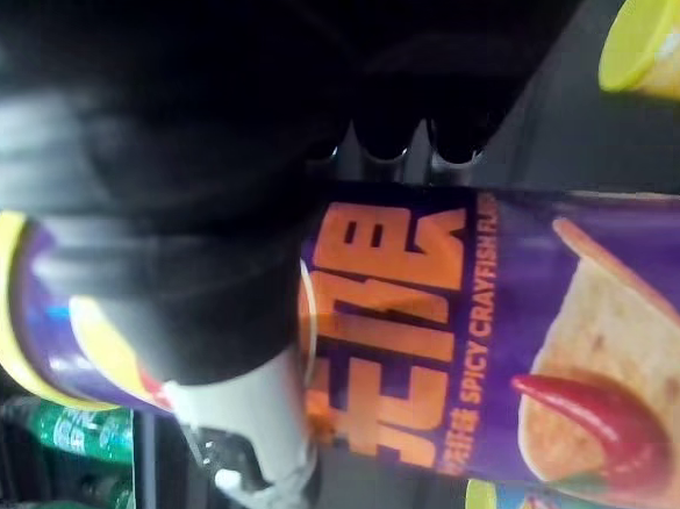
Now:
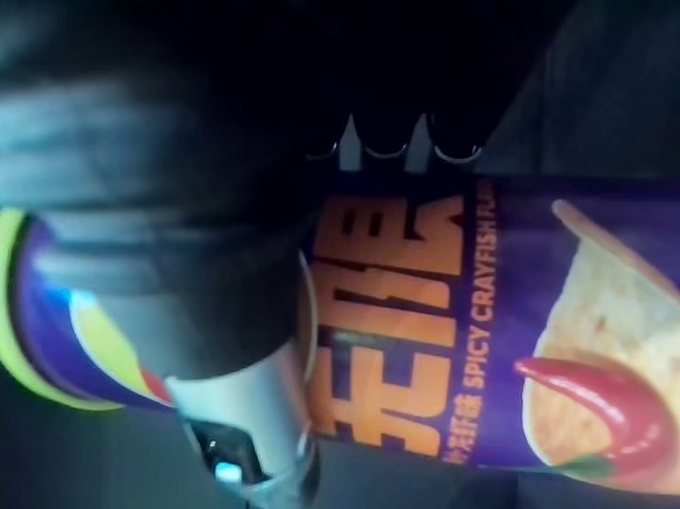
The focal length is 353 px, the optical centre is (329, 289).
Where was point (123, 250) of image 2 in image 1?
on the gripper
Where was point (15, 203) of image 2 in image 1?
on the gripper
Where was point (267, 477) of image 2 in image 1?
on the gripper
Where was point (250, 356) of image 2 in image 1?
on the gripper
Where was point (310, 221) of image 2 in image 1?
on the gripper
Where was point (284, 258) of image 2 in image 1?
on the gripper
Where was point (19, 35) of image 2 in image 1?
on the gripper
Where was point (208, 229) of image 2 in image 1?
on the gripper
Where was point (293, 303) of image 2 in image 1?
on the gripper
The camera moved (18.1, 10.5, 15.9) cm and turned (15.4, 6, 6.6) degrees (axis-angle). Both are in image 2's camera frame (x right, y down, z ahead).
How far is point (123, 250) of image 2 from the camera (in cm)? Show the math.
Same point in image 1: it moves with the camera, so can't triangulate
Estimated depth ≈ 5.0 cm
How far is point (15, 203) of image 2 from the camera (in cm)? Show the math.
Same point in image 1: it moves with the camera, so can't triangulate
Estimated depth ≈ 4.9 cm
